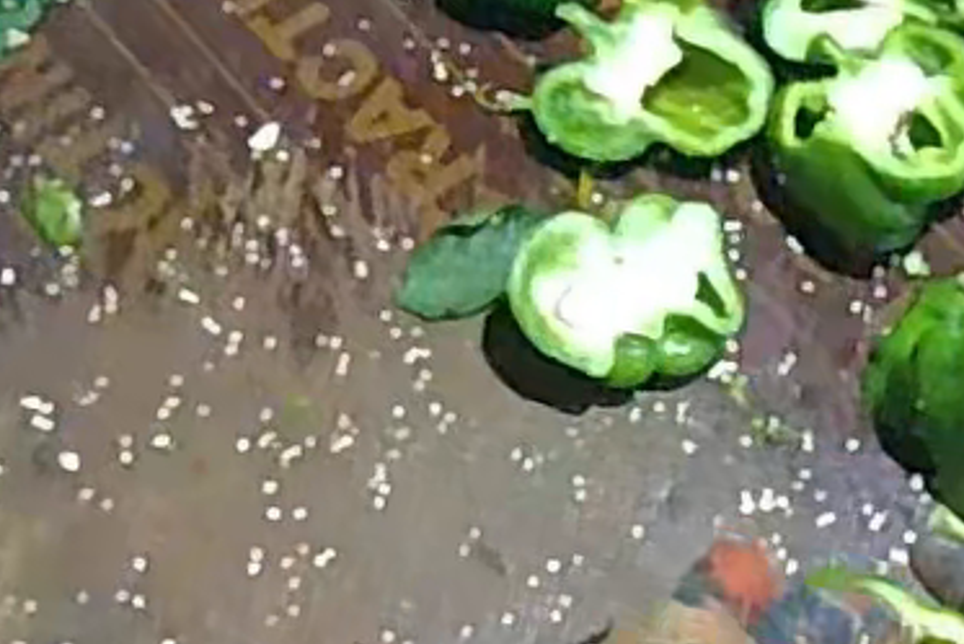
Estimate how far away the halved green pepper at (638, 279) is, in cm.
52.8
